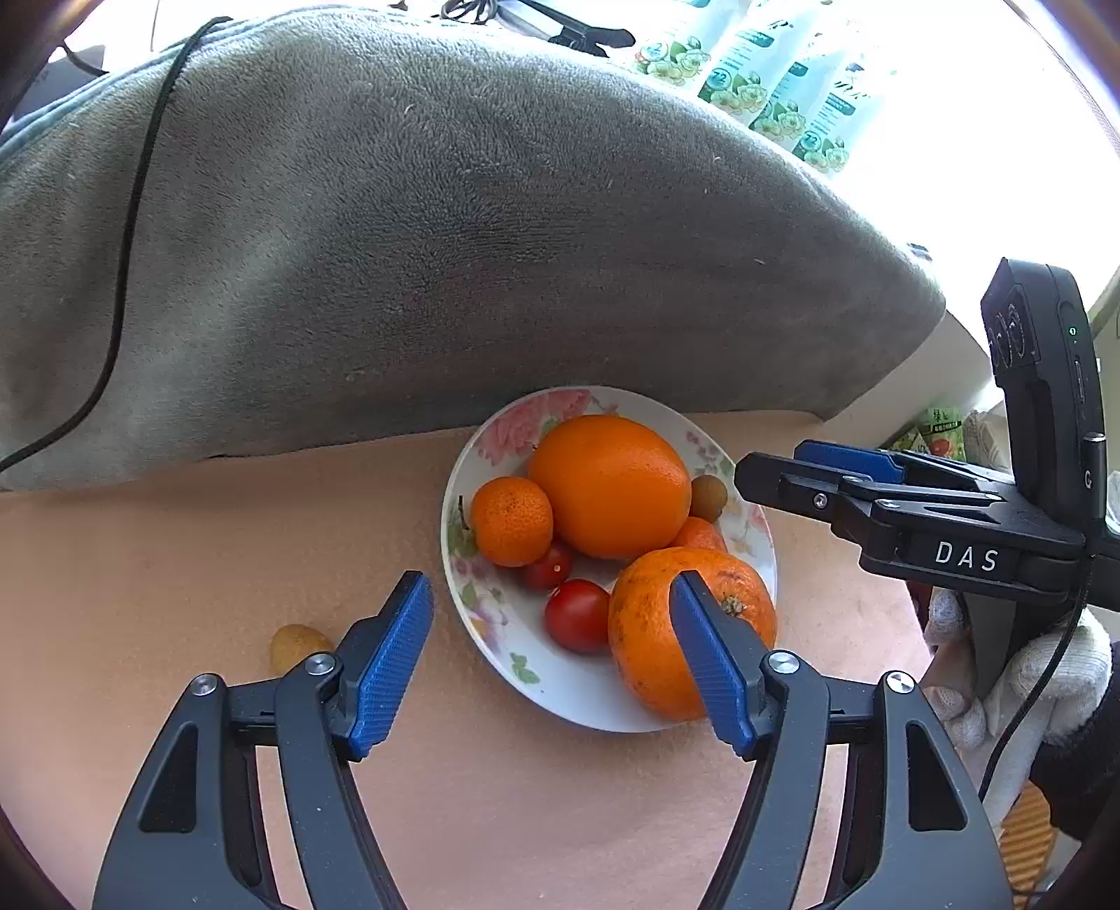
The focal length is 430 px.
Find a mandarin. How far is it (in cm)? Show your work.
Pixel: (512, 519)
Edge pixels: (511, 477), (511, 568)
Size in pixels = 568 - 477 = 91 px
Actual size ≈ 3.6 cm
Depth = focal length · actual size / size in pixels = 430 · 3.6 / 91 = 17.0 cm
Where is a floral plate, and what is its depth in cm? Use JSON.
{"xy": [561, 690], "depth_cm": 15.3}
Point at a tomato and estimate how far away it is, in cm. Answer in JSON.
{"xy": [576, 617], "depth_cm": 17.0}
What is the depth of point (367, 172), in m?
0.085
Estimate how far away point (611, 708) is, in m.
0.153
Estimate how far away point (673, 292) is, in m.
0.171
